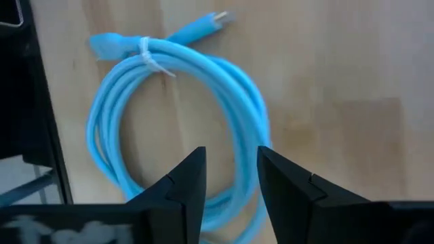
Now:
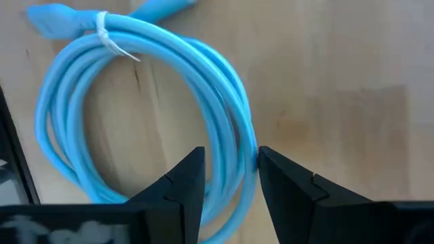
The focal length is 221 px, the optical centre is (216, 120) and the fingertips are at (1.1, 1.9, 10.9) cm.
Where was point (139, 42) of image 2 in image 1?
[173, 61]
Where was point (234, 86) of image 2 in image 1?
[252, 97]
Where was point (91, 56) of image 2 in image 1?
[134, 73]
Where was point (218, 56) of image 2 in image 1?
[239, 72]
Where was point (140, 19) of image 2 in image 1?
[174, 42]
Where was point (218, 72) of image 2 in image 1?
[238, 86]
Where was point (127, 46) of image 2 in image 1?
[164, 64]
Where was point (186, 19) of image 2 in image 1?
[214, 42]
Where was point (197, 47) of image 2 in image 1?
[223, 65]
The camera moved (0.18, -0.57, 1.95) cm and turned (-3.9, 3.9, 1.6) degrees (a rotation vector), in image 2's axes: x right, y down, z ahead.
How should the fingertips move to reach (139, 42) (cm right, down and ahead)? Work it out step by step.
In image 1: (173, 61)
Lens distortion: small
Corrected for the turn = (173, 61) rotated by (3.9, -3.9, -1.6) degrees = (154, 45)
Shift in x = 154 − 139 = 15 px
Pixels from centre = 154 − 216 = -62 px
Depth = (focal length × move right − pixels from centre × move ahead) ÷ shift = (221 × 0.18 − (-62) × 1.95) ÷ 15 = (39.78 − (-120.9)) ÷ 15 = 160.68 ÷ 15 = 10.7 cm
Right of the camera = (x − centre x) × depth ÷ focal length = (139 − 216) × 10.7 ÷ 221 = -3.7 cm
Down from the camera = (y − centre y) × depth ÷ focal length = (42 − 120) × 10.7 ÷ 221 = -3.8 cm
Offset = (right, down, depth) − fingertips = (-3.7, -3.8, 10.7) − (1.1, 1.9, 10.9) = (-4.8, -5.7, -0.2) cm
Between the fingers? no
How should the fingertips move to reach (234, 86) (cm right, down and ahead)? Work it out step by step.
In image 1: (252, 97)
Lens distortion: small
Corrected for the turn = (252, 97) rotated by (3.9, -3.9, -1.6) degrees = (236, 81)
Shift in y = 81 − 86 = -5 px, too small to triangulate
Depth by eye ≈ 10.9 cm
Right of the camera = (x − centre x) × depth ÷ focal length = (234 − 216) × 10.9 ÷ 221 = 0.9 cm
Down from the camera = (y − centre y) × depth ÷ focal length = (86 − 120) × 10.9 ÷ 221 = -1.7 cm
Offset = (right, down, depth) − fingertips = (0.9, -1.7, 10.9) − (1.1, 1.9, 10.9) = (-0.2, -3.6, 0.0) cm
Between the fingers? no
